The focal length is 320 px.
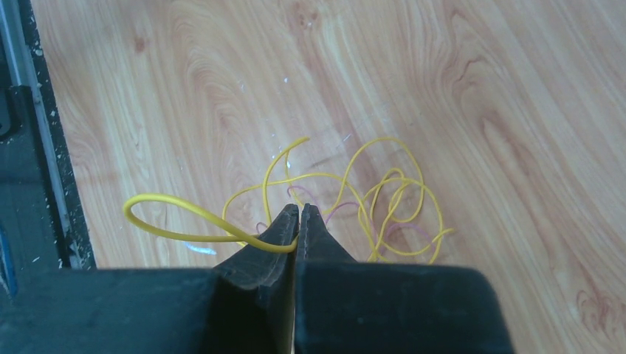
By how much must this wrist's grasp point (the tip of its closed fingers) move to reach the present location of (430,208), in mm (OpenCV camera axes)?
(92, 6, 77)

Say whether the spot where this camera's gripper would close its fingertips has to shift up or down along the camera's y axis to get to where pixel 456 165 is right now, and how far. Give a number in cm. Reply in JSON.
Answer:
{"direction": "up", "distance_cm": 2.5}

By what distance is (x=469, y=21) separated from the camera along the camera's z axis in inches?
9.13

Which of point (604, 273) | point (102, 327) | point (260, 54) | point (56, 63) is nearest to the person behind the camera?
point (102, 327)

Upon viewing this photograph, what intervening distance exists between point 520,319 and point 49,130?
1.502ft

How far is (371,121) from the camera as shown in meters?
0.243

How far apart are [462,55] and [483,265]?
0.494 feet

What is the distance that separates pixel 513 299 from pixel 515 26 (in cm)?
18.9

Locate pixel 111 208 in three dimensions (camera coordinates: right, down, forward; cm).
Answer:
(-19.0, 3.2, 30.0)

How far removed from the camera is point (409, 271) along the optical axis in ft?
0.110

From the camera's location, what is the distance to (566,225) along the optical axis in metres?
0.204

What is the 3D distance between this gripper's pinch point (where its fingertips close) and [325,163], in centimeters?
10.6

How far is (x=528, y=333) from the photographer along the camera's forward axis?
20.3 cm

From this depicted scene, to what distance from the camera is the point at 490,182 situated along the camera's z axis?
21.8 centimetres

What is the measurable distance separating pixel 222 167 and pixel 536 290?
0.811 ft

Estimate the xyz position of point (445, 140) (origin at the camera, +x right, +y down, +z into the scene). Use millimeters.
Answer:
(98, -25, 228)

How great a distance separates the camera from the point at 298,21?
26.8 cm

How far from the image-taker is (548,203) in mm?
207

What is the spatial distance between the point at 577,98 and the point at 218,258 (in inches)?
11.34

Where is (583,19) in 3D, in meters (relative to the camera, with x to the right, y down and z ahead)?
(0.185, -0.105, 0.213)

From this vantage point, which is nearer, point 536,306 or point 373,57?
point 536,306

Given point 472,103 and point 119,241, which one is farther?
point 119,241

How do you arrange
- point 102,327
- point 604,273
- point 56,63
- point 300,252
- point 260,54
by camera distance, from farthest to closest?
point 56,63 → point 260,54 → point 604,273 → point 300,252 → point 102,327

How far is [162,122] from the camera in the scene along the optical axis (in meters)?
0.295

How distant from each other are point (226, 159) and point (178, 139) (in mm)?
54

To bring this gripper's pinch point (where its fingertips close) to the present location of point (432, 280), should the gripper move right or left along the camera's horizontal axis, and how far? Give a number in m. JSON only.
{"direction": "right", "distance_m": 0.019}
